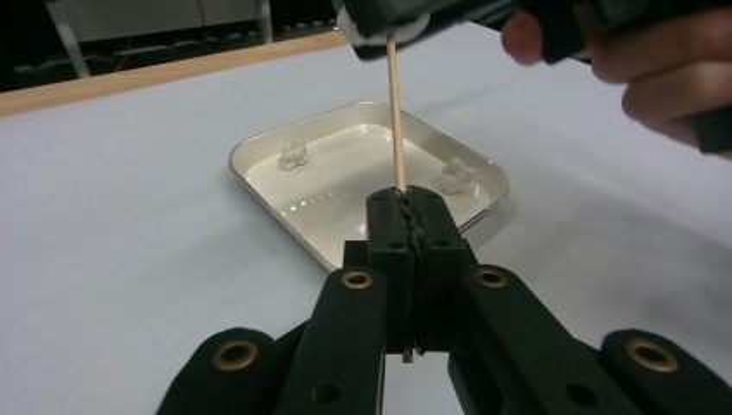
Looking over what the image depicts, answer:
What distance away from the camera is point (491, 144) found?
32.5 cm

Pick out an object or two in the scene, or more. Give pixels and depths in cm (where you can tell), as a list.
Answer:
- tray [259,151]: 27.2 cm
- wooden skewer [396,121]

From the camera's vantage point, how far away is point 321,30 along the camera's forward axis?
2.407 metres

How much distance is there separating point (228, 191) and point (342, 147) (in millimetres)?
94

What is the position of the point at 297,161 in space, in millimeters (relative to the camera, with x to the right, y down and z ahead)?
(-50, -33, 272)

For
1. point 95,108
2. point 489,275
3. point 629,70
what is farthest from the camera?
point 95,108

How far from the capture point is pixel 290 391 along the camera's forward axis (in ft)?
0.158

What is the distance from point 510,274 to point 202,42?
7.505ft

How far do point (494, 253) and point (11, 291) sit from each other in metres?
0.261

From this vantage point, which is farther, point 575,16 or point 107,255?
point 107,255

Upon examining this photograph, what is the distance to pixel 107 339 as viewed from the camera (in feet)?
0.565

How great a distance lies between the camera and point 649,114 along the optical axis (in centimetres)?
13.5

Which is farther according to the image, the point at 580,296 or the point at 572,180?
the point at 572,180

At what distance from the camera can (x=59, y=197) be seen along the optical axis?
23.8cm

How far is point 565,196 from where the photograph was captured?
0.278 metres

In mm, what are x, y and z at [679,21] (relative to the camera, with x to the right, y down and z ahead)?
(103, -61, 122)

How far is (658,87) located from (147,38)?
2.159m

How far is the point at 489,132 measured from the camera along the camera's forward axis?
0.340 metres
